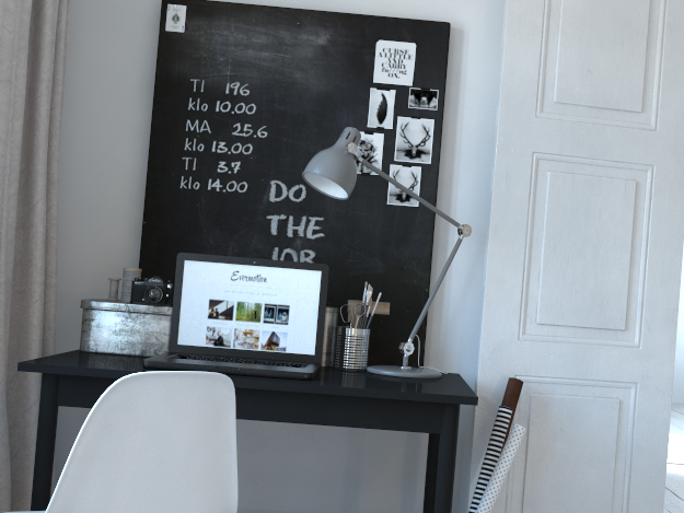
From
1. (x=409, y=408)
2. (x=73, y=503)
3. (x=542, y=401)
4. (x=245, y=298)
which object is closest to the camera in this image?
(x=73, y=503)

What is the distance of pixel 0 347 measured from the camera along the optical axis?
279 centimetres

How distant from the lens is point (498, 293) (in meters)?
3.06

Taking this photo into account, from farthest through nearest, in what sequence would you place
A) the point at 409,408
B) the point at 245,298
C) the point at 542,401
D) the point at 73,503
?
the point at 542,401 > the point at 245,298 > the point at 409,408 > the point at 73,503

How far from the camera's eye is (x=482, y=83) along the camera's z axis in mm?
3251

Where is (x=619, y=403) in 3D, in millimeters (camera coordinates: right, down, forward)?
(909, 480, 3105)

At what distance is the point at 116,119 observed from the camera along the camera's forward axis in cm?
330

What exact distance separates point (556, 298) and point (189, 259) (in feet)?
3.79

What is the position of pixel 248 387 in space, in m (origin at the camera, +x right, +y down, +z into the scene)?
(-0.23, 0.33, 2.48)

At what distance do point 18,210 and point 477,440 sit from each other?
1.57 meters

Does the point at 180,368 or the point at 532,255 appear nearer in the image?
the point at 180,368

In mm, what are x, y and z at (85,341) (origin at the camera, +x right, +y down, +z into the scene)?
(-746, 251, 2916)

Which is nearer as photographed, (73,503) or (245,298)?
(73,503)

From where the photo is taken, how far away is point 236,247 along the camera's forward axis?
10.5 feet

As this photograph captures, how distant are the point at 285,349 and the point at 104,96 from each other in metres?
1.10

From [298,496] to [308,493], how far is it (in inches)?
1.3

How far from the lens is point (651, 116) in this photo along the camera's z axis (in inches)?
123

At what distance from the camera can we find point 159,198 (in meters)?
3.23

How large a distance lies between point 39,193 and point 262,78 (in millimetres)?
788

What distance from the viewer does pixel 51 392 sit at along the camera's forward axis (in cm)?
254

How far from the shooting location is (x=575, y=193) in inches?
122

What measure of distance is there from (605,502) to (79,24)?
234 cm

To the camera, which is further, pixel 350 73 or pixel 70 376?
pixel 350 73
